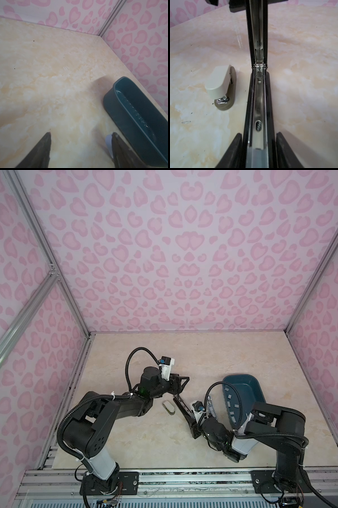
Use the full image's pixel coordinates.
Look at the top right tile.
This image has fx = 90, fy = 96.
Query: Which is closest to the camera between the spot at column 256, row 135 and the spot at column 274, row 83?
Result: The spot at column 256, row 135.
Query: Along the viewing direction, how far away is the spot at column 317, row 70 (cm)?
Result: 15.8 centimetres.
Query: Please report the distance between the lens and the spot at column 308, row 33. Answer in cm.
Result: 24.1 centimetres.
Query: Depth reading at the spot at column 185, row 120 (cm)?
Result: 13.5 centimetres.
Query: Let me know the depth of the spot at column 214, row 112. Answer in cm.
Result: 13.7 centimetres.
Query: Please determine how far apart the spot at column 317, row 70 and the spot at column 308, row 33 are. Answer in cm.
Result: 13.7 centimetres.
